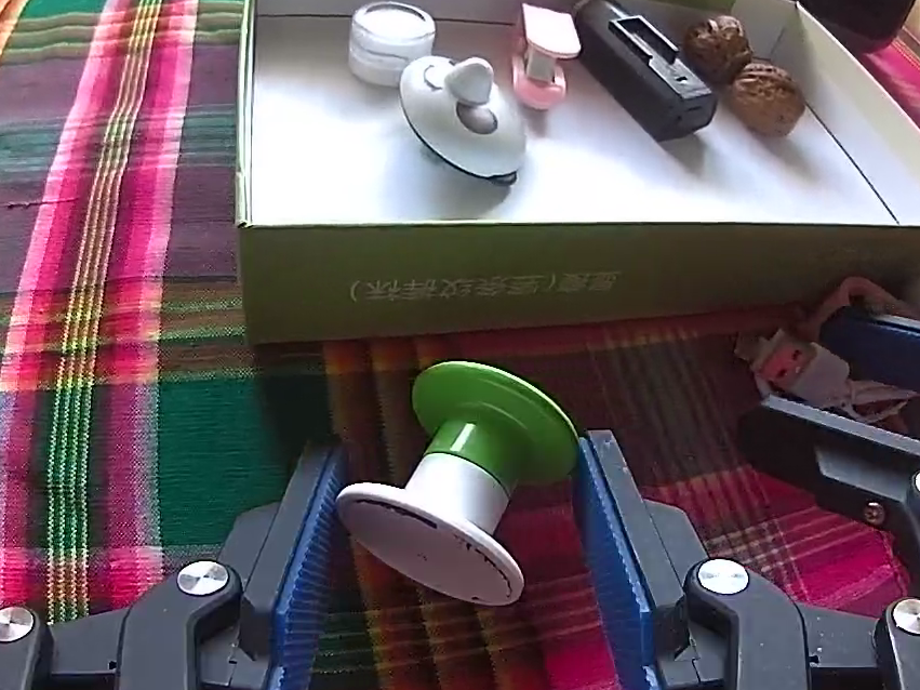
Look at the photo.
Tell me how wide the small jar is. No need to be exact.
1 in.
distance camera the small jar
(A) 4 in
(B) 1 in
(C) 2 in
(D) 8 in
D
